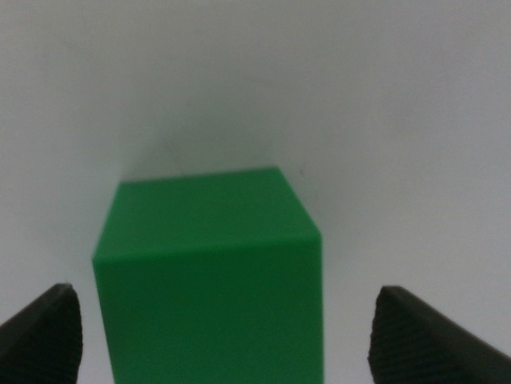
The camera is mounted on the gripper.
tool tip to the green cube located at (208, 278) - 2.1 centimetres.
